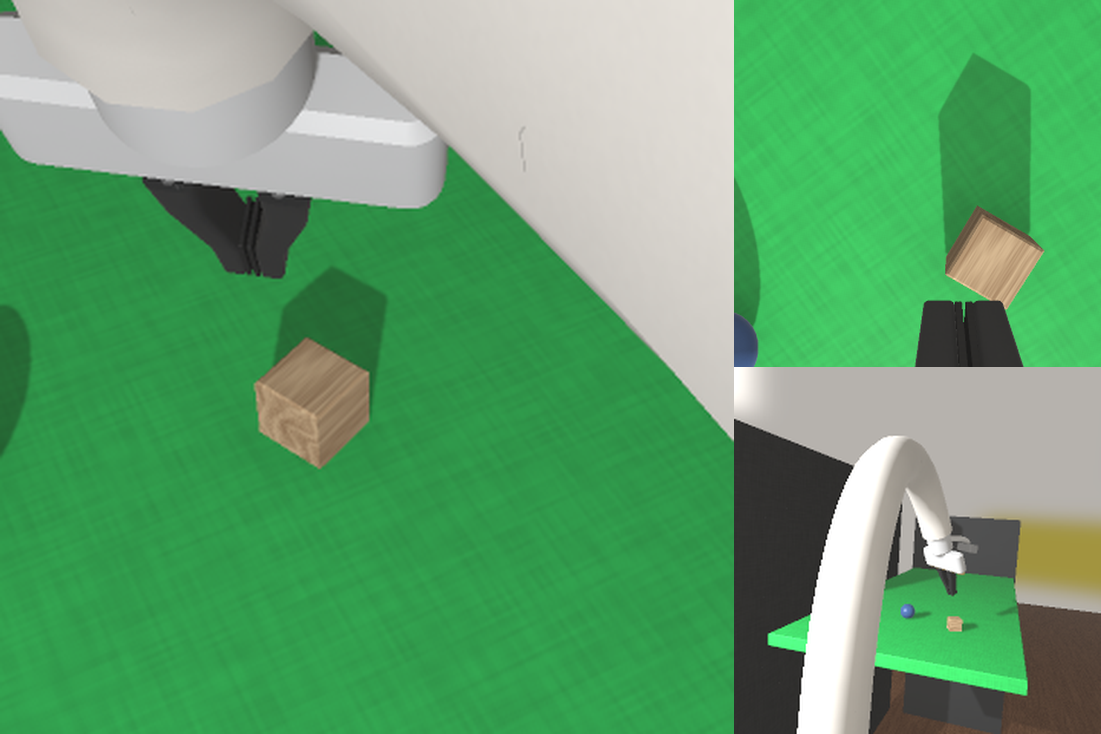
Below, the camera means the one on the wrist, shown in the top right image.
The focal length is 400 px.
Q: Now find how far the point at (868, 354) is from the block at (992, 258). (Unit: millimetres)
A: 96 millimetres.
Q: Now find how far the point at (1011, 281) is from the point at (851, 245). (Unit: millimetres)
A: 86 millimetres.
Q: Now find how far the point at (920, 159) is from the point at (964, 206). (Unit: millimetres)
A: 34 millimetres.
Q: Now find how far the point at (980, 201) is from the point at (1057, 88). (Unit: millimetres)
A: 68 millimetres.
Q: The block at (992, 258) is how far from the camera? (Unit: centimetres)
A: 17.5 centimetres.
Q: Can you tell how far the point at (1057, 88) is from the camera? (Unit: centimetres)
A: 19.9 centimetres.
